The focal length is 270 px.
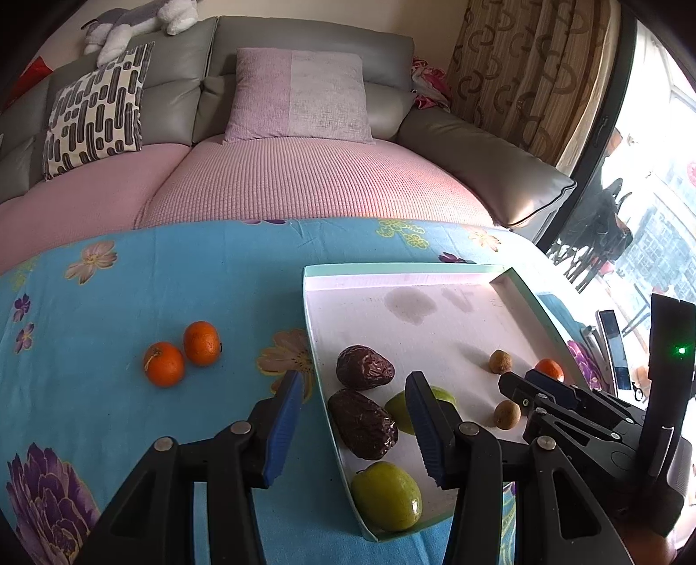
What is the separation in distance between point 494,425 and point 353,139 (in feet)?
2.35

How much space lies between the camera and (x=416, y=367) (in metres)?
0.23

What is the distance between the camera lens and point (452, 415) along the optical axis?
82 mm

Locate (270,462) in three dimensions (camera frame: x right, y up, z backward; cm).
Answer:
(-2.3, -5.2, -6.3)

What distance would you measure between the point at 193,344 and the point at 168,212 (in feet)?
0.97

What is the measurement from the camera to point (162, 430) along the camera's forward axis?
141mm

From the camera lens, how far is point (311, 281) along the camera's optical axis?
260 millimetres

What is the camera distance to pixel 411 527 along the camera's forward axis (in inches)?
4.40

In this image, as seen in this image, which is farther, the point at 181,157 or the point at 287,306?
the point at 181,157

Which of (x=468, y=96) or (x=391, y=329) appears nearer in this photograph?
(x=391, y=329)

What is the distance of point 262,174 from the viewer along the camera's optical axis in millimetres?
439

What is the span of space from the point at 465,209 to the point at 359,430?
0.53 metres

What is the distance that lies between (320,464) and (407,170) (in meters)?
0.58

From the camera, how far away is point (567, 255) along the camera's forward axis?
1125 mm

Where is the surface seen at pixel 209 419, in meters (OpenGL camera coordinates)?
(-0.102, -0.097, -0.159)

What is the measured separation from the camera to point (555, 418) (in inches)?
4.00

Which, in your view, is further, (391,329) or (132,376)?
(391,329)

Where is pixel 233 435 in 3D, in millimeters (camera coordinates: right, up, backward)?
(-36, -46, -68)

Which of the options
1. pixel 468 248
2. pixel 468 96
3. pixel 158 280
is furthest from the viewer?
pixel 468 96

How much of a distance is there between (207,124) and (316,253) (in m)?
0.73

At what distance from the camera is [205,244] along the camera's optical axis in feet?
0.94

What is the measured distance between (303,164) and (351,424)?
1.555ft

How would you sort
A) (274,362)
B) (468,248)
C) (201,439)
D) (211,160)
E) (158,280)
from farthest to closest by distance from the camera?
(211,160), (468,248), (158,280), (274,362), (201,439)
